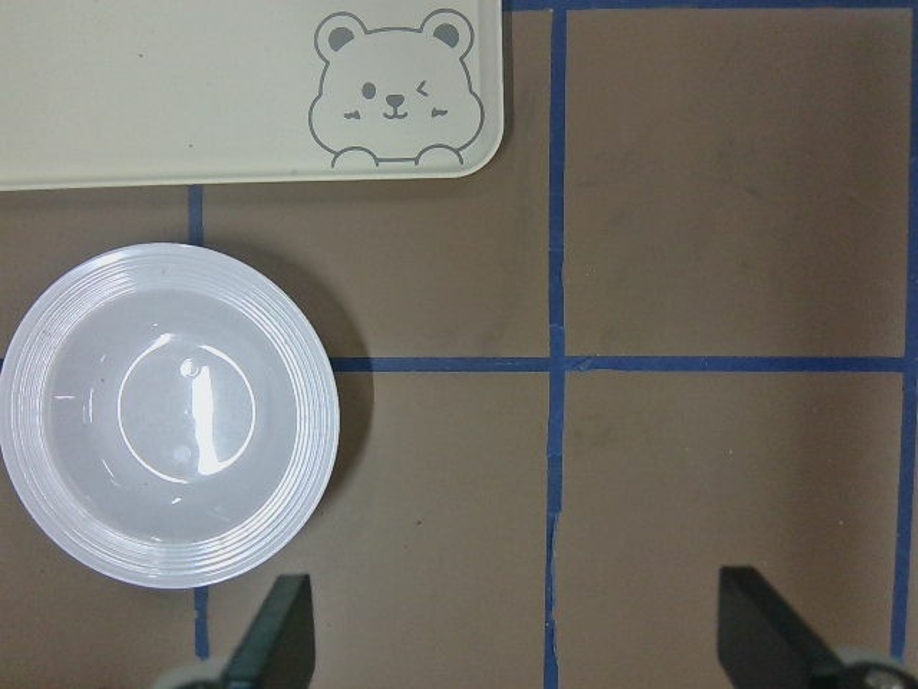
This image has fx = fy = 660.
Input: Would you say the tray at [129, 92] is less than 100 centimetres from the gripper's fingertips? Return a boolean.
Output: True
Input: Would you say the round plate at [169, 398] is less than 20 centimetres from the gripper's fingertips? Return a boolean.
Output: False
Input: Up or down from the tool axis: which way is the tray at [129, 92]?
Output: Up
